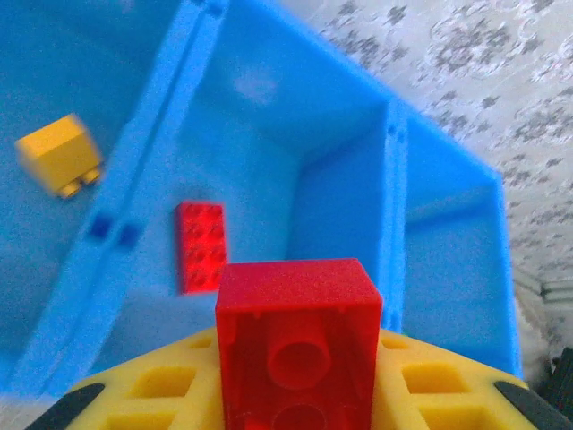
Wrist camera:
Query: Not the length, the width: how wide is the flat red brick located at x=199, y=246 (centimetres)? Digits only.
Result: 3.5
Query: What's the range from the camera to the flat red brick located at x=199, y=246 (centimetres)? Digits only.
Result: 24.3
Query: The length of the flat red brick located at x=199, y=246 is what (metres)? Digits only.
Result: 0.064
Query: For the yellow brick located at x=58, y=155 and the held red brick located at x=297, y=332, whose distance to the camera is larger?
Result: yellow brick
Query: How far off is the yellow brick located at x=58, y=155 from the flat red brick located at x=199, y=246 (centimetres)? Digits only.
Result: 10.0
